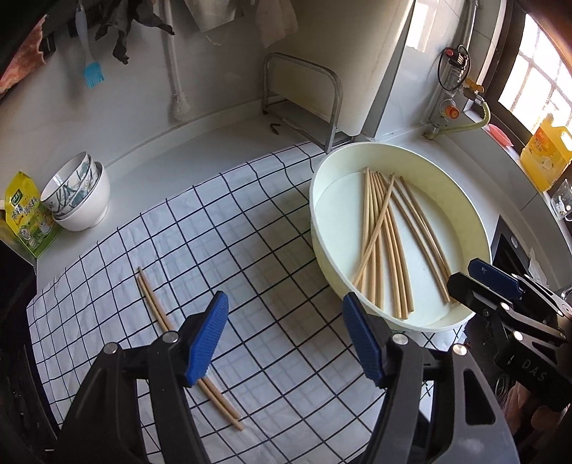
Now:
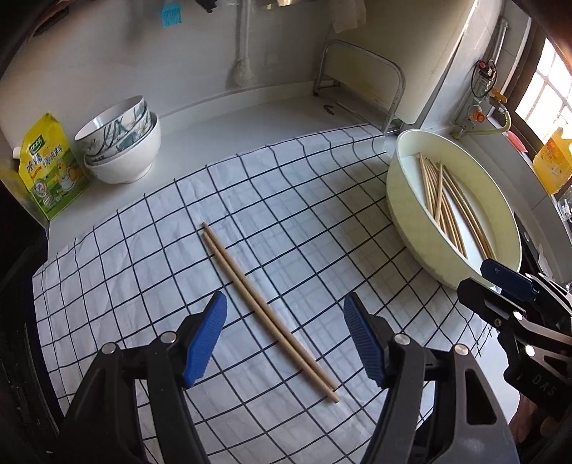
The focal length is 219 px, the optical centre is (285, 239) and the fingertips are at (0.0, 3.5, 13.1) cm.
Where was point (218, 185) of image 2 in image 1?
[150, 231]
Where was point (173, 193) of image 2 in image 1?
[117, 240]
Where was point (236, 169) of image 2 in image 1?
[165, 215]
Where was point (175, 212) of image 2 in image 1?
[119, 258]
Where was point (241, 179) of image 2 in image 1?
[169, 223]
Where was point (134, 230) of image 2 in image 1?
[92, 273]
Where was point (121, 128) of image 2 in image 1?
[69, 190]
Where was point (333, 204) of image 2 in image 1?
[251, 242]
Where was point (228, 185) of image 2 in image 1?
[159, 230]
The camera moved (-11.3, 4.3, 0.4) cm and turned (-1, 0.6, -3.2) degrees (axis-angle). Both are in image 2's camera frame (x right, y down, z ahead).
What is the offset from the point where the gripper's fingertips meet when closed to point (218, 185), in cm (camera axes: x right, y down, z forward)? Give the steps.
In image 1: (150, 231)
Lens distortion: too large to triangulate
Depth by eye ≈ 27.4 cm
Right of the camera ≈ -8.9 cm
Down from the camera ≈ -7.1 cm
From the fingertips = (right, down, depth) - fingertips = (-8.9, -7.1, 27.4) - (0.0, 3.5, 13.1) = (-8.9, -10.6, 14.3) cm
Between the fingers? no
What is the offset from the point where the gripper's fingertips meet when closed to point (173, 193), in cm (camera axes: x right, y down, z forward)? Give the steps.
In image 1: (117, 240)
Lens distortion: too large to triangulate
Depth by eye ≈ 25.5 cm
Right of the camera ≈ -14.6 cm
Down from the camera ≈ -6.0 cm
From the fingertips = (right, down, depth) - fingertips = (-14.6, -6.0, 25.5) - (0.0, 3.5, 13.1) = (-14.6, -9.5, 12.4) cm
Between the fingers? no
